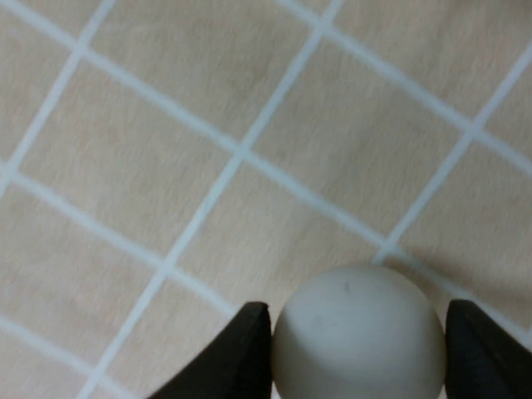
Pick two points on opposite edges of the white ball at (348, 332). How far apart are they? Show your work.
Real size ≈ 3.6 cm
Edges: (274, 332), (443, 332)
Size in the image = 443 − 274 = 169 px
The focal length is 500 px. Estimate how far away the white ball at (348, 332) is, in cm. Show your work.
Distance from the camera = focal length × real size / size in the image = 500 × 3.6 / 169 = 10.7 cm
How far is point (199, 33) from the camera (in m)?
0.127
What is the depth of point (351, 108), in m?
0.130
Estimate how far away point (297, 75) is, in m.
0.129
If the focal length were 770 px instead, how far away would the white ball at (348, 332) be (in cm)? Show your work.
Distance from the camera = focal length × real size / size in the image = 770 × 3.6 / 169 = 16.4 cm
